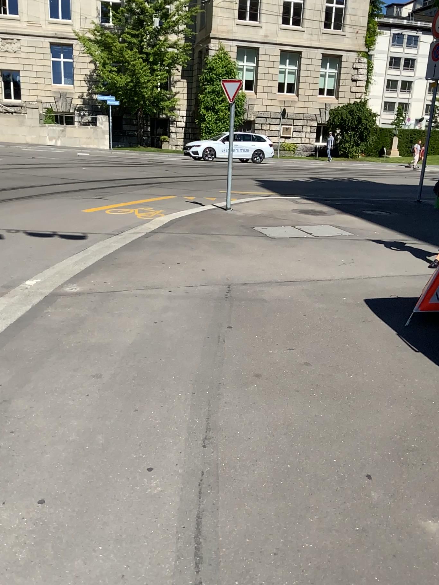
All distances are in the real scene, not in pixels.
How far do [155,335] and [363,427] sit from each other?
1591 mm

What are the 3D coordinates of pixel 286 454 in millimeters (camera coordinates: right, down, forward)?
(307, 744, 2357)

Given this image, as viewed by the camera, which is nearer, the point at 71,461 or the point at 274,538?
the point at 274,538

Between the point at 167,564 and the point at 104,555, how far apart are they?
0.22 m

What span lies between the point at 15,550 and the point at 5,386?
1264mm

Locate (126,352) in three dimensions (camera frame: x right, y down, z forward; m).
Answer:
(-0.60, 0.39, 3.33)

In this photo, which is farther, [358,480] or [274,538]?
[358,480]

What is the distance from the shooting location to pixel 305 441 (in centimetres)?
245

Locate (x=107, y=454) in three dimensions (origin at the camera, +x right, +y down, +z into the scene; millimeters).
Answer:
(-505, 727, 2299)

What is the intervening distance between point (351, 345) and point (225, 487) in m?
1.76

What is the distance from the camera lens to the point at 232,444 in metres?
2.42

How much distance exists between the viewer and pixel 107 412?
262cm

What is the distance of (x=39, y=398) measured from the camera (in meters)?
2.75

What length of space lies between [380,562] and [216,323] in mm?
2231

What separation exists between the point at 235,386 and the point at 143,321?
1.18 metres

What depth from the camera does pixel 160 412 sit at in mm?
2641

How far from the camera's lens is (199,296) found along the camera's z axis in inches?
172

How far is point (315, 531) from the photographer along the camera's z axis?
191 cm

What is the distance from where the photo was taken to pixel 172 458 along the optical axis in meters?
2.29

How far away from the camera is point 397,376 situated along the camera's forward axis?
10.5ft
